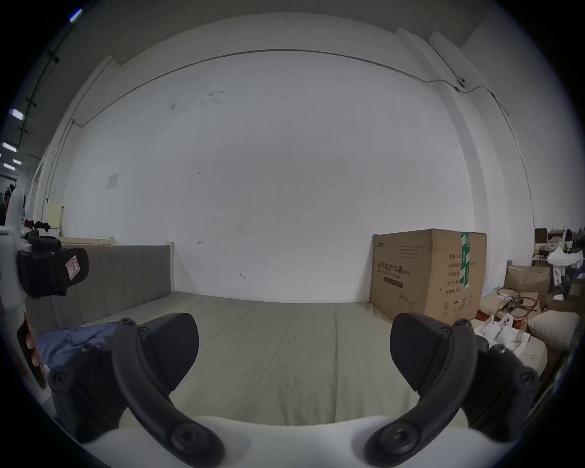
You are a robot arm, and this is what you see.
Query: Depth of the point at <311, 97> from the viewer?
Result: 124 cm
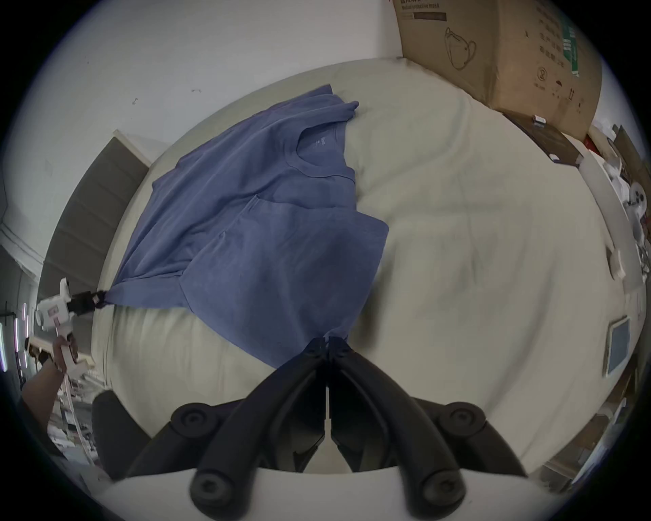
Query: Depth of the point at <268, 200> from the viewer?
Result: 23 cm
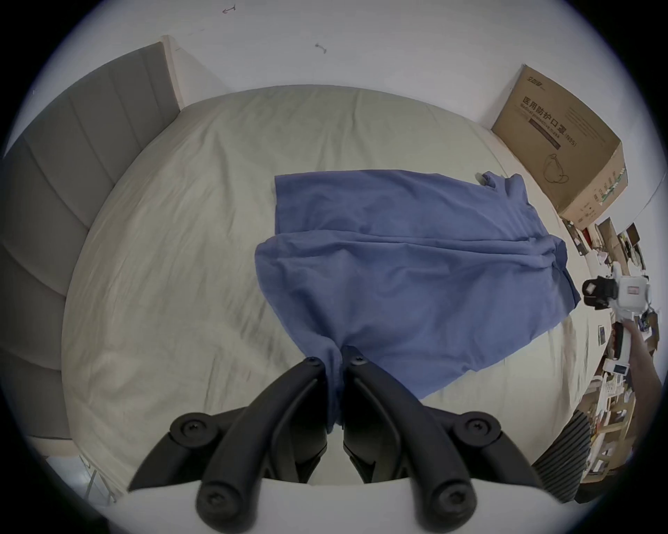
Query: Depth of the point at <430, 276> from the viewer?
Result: 21 cm
